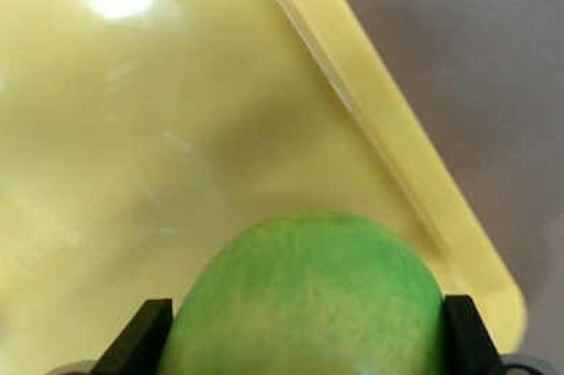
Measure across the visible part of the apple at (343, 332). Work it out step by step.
Actual span ≈ 6.5 cm
Endpoints: (171, 332), (442, 332)
Span in the image = 442 - 171 = 271 px
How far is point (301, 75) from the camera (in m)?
0.20
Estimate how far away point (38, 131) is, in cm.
22.3
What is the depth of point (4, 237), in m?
0.25
